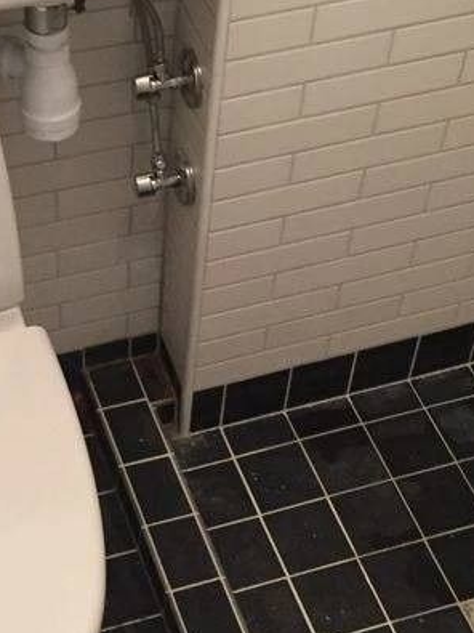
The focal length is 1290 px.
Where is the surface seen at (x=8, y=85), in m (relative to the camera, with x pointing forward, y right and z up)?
(1.60, -0.29, 0.29)

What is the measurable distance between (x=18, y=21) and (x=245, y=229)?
0.41m

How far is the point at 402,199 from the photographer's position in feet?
5.93

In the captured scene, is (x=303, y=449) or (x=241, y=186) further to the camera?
(x=303, y=449)

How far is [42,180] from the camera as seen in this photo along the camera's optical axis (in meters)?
1.72

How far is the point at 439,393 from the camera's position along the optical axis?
6.84 feet

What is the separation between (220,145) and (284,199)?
149 millimetres

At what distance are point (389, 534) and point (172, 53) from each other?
29.8 inches

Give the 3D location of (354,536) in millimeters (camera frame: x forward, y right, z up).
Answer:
(1884, 168, -316)

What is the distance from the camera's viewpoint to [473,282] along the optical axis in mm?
2004

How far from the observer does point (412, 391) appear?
82.0 inches

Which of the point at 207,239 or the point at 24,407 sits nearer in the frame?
the point at 24,407

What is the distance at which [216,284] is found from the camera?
5.87 feet

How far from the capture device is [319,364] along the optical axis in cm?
200

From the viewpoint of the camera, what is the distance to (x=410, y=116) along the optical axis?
1704mm

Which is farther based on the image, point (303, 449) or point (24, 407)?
point (303, 449)

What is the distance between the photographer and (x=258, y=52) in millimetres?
1539

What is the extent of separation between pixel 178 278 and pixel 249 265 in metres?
0.13

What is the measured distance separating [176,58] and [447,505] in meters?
0.78

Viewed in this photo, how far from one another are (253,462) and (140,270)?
0.34m

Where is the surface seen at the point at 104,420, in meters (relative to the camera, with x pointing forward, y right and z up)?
(1.97, -0.20, -0.16)
